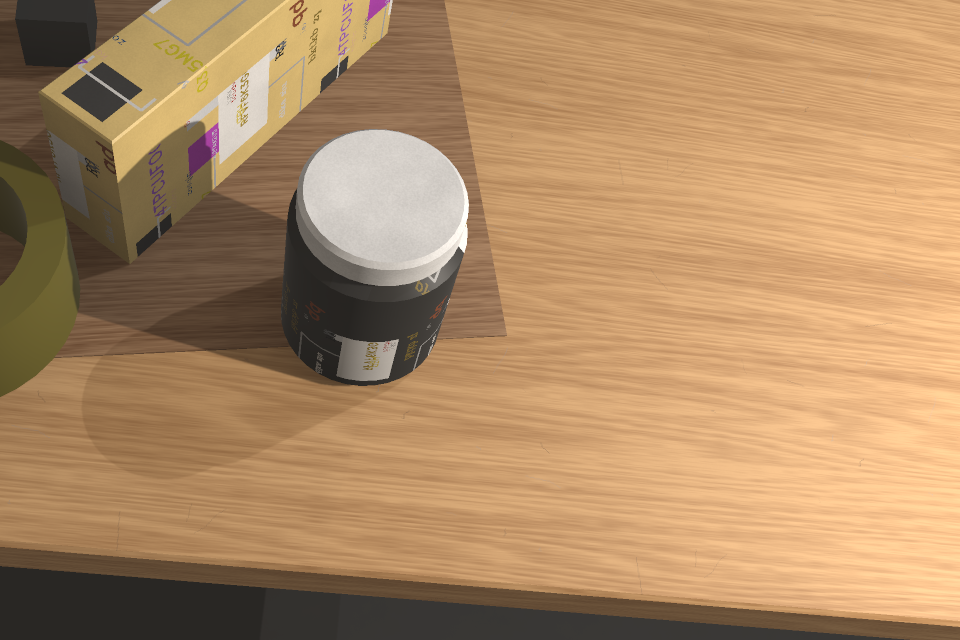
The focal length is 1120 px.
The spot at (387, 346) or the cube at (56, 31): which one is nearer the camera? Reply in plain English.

Comparing how far the spot at (387, 346) and the cube at (56, 31) are from the camera, the nearer is the spot at (387, 346).

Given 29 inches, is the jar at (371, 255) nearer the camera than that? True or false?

True

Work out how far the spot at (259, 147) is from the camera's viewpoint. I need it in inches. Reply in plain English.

Judging by eye, the spot at (259, 147) is 21.0 inches from the camera.

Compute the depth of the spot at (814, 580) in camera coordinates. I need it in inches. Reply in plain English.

Along the camera's viewing axis, the spot at (814, 580) is 18.9 inches out.

